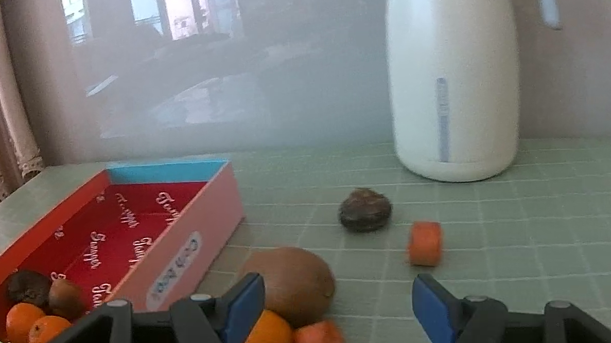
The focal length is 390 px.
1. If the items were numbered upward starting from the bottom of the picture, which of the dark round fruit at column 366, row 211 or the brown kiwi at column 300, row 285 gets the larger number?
the dark round fruit
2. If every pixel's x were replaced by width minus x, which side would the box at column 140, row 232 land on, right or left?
right
